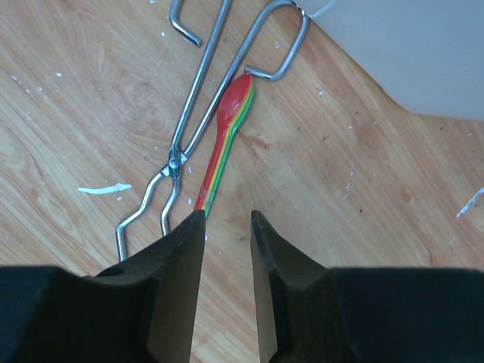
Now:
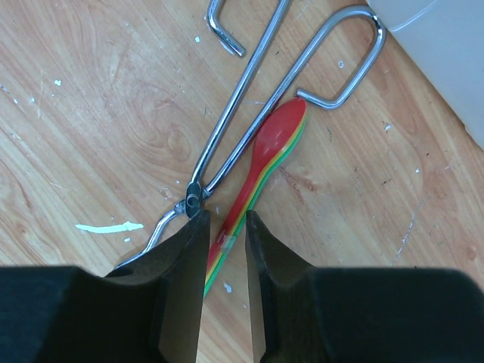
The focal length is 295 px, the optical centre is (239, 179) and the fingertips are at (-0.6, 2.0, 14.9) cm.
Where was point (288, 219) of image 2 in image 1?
[248, 174]
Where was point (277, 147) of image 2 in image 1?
[234, 114]
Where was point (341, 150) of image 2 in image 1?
[285, 113]
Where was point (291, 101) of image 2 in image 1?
[241, 76]
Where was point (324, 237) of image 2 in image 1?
[280, 187]
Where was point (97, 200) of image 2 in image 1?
[94, 167]
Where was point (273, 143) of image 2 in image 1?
[231, 111]
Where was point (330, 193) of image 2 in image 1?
[280, 150]
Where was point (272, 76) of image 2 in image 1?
[224, 58]
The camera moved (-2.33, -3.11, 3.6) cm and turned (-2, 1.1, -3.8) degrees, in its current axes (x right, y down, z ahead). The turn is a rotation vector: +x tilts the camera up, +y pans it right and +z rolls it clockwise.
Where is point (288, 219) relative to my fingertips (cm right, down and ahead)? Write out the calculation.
In image 1: (248, 174)
Lens distortion: small
Corrected for the turn = (248, 174) rotated by (2, -1.1, 3.8) degrees = (243, 164)
Shift in y = 164 − 219 = -55 px
Pixels from centre = 164 − 179 = -15 px
Depth = (focal length × move down − pixels from centre × move ahead) / shift = (295 × (-3.11) − (-15) × 3.6) / (-55) = (-917.45 − (-54)) / (-55) = -863.45 / (-55) = 15.7 cm
Right of the camera = (x − centre x) × depth / focal length = (288 − 239) × 15.7 / 295 = 2.6 cm
Down from the camera = (y − centre y) × depth / focal length = (219 − 179) × 15.7 / 295 = 2.1 cm
From the fingertips = (right, down, depth) − fingertips = (2.6, 2.1, 15.7) − (-0.6, 2.0, 14.9) = (3.2, 0.1, 0.8) cm
Between the fingers? maybe
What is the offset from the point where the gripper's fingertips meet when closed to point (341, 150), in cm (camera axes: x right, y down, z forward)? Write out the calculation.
In image 1: (285, 113)
Lens distortion: small
Corrected for the turn = (285, 113) rotated by (2, -1.1, 3.8) degrees = (284, 105)
Shift in x = 284 − 341 = -57 px
Pixels from centre = 284 − 239 = 45 px
Depth = (focal length × move right − pixels from centre × move ahead) / shift = (295 × (-2.33) − 45 × 3.6) / (-57) = (-687.35 − 162) / (-57) = -849.35 / (-57) = 14.9 cm
Right of the camera = (x − centre x) × depth / focal length = (341 − 239) × 14.9 / 295 = 5.2 cm
Down from the camera = (y − centre y) × depth / focal length = (150 − 179) × 14.9 / 295 = -1.5 cm
From the fingertips = (right, down, depth) − fingertips = (5.2, -1.5, 14.9) − (-0.6, 2.0, 14.9) = (5.8, -3.5, 0.0) cm
Between the fingers? no
